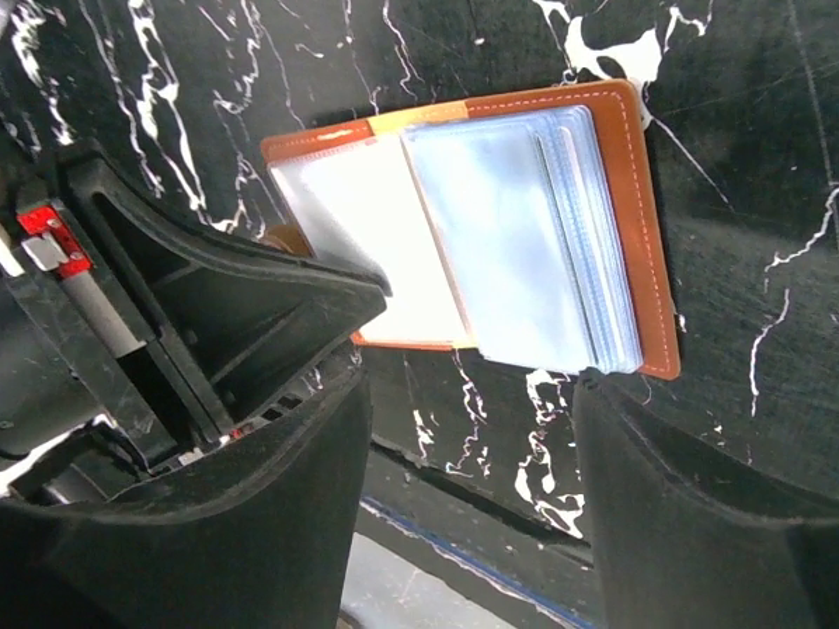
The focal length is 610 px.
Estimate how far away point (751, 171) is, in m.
0.163
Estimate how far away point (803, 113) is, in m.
0.148
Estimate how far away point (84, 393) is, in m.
0.184
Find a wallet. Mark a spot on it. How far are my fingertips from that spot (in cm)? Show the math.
Where the fingertips would meet: at (470, 376), depth ~ 14.9 cm
Wallet: at (479, 197), depth ~ 20.1 cm
Forward = object depth - fingertip depth = 20.1 - 14.9 = 5.2 cm
Right of the fingertips ~ 0.2 cm
Down from the fingertips ~ -5.2 cm
Straight-line distance = sqrt(forward**2 + right**2 + down**2) = sqrt(5.2**2 + 0.2**2 + (-5.2)**2) = 7.4 cm
